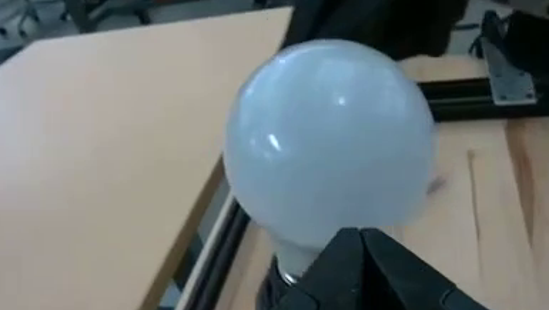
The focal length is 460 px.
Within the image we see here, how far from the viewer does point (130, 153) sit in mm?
690

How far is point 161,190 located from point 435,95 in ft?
1.234

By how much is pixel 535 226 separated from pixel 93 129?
2.154 ft

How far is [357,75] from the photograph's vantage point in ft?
0.414

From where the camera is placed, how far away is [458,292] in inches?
2.73

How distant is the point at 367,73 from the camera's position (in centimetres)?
12.6

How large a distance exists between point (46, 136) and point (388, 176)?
2.584 ft

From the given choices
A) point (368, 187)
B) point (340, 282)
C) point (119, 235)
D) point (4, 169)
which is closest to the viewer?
point (340, 282)

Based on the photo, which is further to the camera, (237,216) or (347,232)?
(237,216)

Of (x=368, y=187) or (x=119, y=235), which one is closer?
(x=368, y=187)

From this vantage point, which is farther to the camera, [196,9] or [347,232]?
[196,9]

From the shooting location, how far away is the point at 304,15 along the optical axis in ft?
0.543

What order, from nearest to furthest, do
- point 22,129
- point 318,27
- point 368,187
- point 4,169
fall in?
1. point 368,187
2. point 318,27
3. point 4,169
4. point 22,129

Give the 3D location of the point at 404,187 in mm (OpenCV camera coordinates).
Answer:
(36, 9, 124)

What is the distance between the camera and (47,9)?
3596 millimetres

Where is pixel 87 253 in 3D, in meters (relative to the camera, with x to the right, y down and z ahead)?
(-0.209, 0.111, 0.537)

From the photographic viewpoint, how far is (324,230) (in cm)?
12.5

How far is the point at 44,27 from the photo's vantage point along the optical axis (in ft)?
11.338

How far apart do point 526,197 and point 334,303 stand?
44.6cm

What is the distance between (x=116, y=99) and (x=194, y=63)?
0.156m

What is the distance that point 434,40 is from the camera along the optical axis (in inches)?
7.32

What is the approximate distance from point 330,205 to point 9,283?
52.6cm

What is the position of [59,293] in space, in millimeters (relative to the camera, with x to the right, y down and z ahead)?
(-223, 145, 499)
